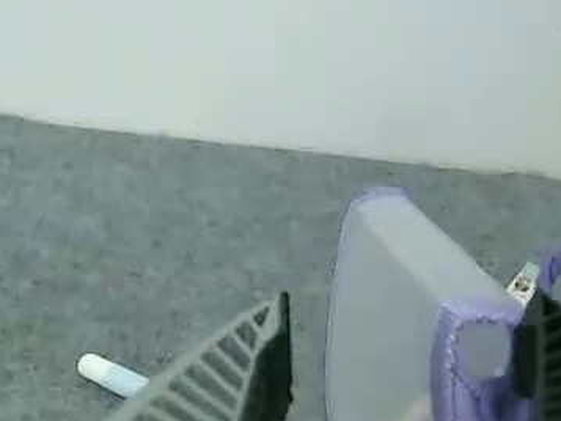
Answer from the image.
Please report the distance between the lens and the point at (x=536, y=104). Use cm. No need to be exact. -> 56 centimeters.
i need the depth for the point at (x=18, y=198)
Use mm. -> It's 441 millimeters away.
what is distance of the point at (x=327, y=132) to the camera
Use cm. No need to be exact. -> The depth is 55 centimeters.
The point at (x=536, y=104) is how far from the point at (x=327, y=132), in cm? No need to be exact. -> Just about 17 centimeters.
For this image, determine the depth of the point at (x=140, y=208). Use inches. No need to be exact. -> Its depth is about 18 inches.
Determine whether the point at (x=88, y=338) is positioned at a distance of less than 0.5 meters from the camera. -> yes
